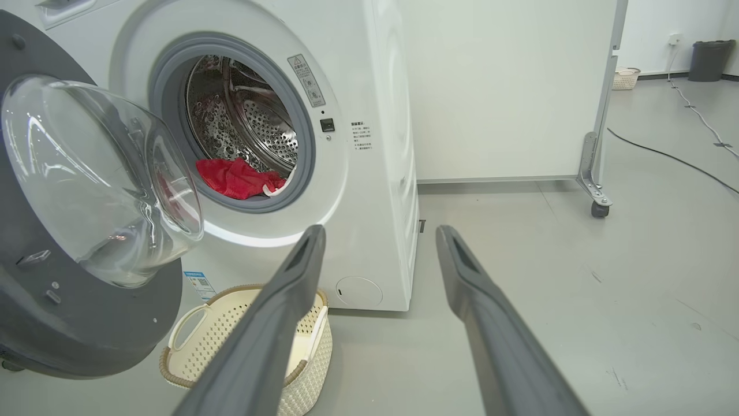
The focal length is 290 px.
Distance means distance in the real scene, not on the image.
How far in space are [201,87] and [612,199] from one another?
4.035 feet

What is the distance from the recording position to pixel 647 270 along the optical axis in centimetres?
64.4

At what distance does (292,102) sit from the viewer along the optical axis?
17.91 inches

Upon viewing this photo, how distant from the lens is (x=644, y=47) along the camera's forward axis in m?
1.990

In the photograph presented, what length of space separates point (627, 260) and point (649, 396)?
0.372 m

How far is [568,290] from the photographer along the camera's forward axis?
0.642 m

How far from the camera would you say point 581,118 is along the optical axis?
2.802 ft

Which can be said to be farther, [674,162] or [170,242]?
[674,162]

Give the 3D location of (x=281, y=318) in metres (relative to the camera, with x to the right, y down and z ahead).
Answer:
(-0.023, 0.024, 0.075)

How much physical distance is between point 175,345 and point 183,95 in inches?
19.09

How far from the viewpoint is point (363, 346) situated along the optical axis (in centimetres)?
61.5

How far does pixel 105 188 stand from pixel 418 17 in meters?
0.865

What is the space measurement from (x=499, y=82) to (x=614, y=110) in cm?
143.3

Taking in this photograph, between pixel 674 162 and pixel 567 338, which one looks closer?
pixel 567 338

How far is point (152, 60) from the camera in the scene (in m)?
0.471

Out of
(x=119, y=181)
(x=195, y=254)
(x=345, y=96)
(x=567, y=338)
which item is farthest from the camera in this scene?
(x=195, y=254)

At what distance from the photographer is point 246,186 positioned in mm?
623

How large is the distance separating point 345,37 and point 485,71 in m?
0.635

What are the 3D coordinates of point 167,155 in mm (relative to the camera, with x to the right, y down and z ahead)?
(-311, -114, 436)

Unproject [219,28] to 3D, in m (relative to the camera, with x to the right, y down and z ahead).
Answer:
(-0.218, -0.295, 0.409)

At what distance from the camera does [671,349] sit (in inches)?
18.89

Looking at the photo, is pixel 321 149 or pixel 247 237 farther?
pixel 247 237

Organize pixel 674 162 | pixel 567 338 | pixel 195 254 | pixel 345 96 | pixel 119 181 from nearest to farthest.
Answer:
pixel 119 181 → pixel 345 96 → pixel 567 338 → pixel 195 254 → pixel 674 162
